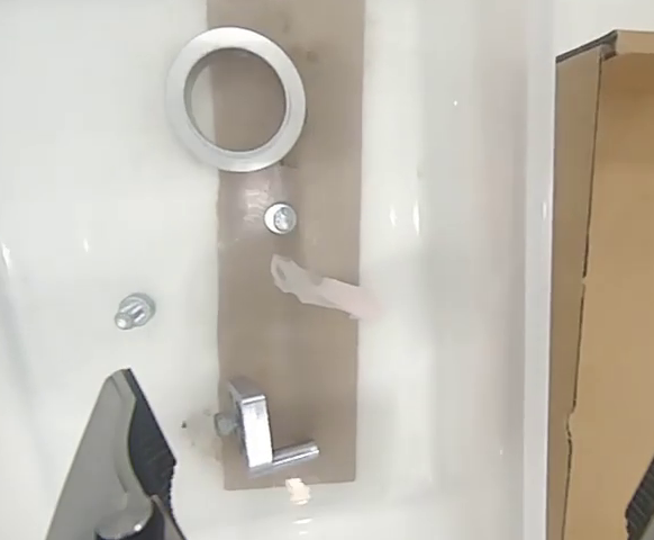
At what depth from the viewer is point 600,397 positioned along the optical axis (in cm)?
25.7

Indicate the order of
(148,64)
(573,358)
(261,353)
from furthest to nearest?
(261,353)
(148,64)
(573,358)

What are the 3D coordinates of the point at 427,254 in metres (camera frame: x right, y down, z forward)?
(0.050, -0.008, 0.246)

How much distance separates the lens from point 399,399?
256 mm

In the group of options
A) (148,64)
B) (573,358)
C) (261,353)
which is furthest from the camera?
(261,353)

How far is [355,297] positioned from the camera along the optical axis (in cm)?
24.5

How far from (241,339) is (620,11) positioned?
22.0 centimetres

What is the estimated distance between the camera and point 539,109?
0.484ft

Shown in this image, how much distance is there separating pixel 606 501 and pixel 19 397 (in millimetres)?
299

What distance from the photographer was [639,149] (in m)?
0.24

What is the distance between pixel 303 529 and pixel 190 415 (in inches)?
3.26

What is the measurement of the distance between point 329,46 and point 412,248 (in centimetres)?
8.9

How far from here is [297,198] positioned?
0.23 m

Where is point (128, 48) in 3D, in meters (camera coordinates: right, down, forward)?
(-0.071, -0.083, 0.218)

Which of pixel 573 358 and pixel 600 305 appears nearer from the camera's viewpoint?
pixel 573 358

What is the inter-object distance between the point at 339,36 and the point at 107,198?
0.370 ft

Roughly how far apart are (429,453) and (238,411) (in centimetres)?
10.1

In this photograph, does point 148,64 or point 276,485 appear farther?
point 276,485

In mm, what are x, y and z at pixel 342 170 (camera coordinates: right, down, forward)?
(10, -43, 235)

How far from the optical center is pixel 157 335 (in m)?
0.24

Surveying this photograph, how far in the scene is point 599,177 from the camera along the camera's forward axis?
0.772ft

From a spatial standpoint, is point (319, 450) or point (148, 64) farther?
point (319, 450)

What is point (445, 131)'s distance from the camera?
236 mm
